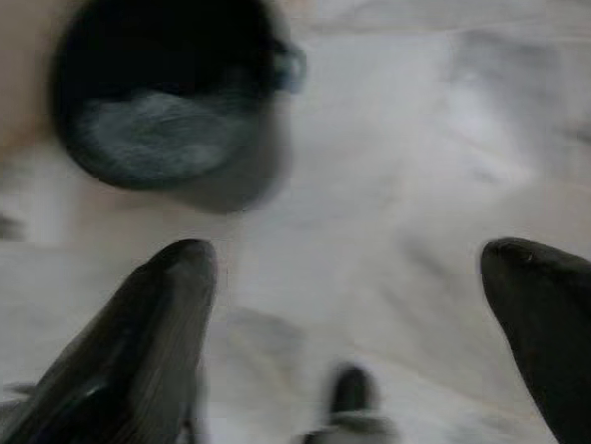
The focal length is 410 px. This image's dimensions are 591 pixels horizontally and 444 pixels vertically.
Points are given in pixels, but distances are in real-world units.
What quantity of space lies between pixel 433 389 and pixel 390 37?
62.0 centimetres

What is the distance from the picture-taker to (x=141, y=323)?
0.202 feet

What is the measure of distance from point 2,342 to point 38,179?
32.9 centimetres

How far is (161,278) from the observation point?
71 millimetres

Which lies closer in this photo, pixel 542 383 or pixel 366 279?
pixel 542 383

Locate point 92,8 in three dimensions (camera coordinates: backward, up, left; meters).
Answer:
(-0.488, 0.260, 0.248)

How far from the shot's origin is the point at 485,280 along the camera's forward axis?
103 mm

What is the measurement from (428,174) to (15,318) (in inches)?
32.70

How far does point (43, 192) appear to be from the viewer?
810mm

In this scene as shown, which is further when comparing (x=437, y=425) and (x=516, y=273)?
(x=437, y=425)

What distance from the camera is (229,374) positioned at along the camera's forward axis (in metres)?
0.666

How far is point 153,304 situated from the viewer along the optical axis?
0.065 meters

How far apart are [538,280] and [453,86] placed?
74.3 cm

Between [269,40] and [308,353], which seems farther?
[308,353]

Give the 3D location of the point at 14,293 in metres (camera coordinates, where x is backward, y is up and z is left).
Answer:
(-0.795, -0.142, 0.560)

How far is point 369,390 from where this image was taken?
620 millimetres

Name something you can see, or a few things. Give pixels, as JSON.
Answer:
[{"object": "bin", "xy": [162, 86]}]

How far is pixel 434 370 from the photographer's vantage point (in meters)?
0.625
